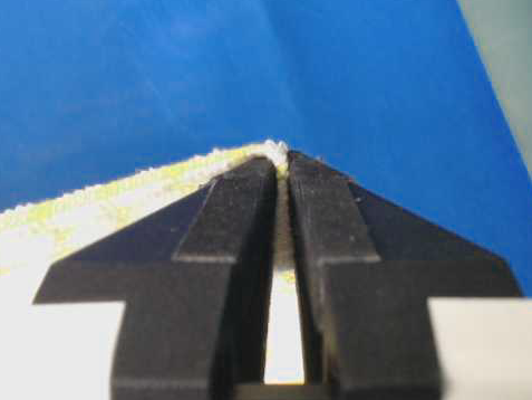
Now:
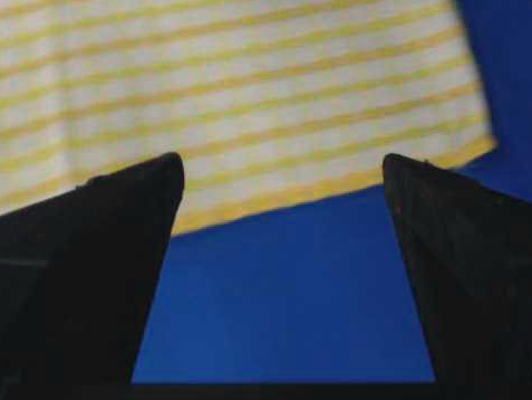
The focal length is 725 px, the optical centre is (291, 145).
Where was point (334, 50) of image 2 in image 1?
hidden
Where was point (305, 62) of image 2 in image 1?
hidden
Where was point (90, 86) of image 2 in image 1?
out of view
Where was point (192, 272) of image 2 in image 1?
out of view
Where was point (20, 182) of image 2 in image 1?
out of view
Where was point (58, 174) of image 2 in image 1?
out of view
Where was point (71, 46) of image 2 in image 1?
out of view
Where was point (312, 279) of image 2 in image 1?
out of view
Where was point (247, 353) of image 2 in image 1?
out of view
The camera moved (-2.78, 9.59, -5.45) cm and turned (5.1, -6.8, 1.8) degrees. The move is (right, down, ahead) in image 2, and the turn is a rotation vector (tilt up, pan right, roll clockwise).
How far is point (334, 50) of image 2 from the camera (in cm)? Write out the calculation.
Match in image 1: hidden, so can't triangulate
Estimated depth ≈ 30.4 cm
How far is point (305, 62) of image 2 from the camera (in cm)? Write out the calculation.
Match in image 1: hidden, so can't triangulate
Estimated depth ≈ 30.3 cm
